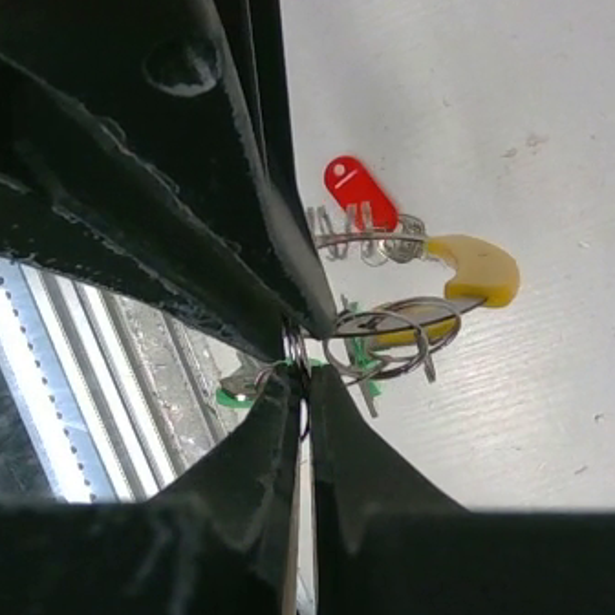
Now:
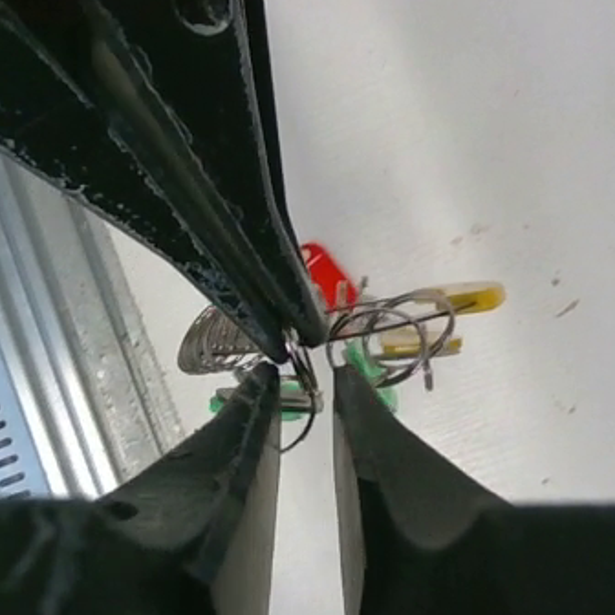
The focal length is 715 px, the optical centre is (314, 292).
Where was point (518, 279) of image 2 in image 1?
[580, 197]
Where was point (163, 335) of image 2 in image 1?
hidden
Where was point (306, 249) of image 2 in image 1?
[341, 164]
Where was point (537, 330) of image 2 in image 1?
[598, 255]
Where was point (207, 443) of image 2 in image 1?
on the gripper
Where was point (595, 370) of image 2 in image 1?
out of view
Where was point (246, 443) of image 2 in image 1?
on the gripper
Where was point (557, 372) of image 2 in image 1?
out of view
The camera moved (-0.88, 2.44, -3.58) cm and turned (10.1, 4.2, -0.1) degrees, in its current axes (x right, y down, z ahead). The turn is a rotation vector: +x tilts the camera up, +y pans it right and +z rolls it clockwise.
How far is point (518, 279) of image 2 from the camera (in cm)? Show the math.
Match in image 1: (580, 197)
Lens distortion: small
Corrected for the turn = (580, 197) rotated by (-10.1, -4.2, 0.1) degrees = (520, 325)
Parallax in y = 325 − 279 = 46 px
Pixels from centre = 325 − 292 = 33 px
Depth = (focal length × move down − pixels from centre × move ahead) ÷ parallax = (715 × 2.44 − 33 × (-3.58)) ÷ 46 = (1744.6 − (-118.14)) ÷ 46 = 1862.74 ÷ 46 = 40.5 cm
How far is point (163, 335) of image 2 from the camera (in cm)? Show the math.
Match in image 1: hidden, so can't triangulate
Estimated depth ≈ 41.9 cm
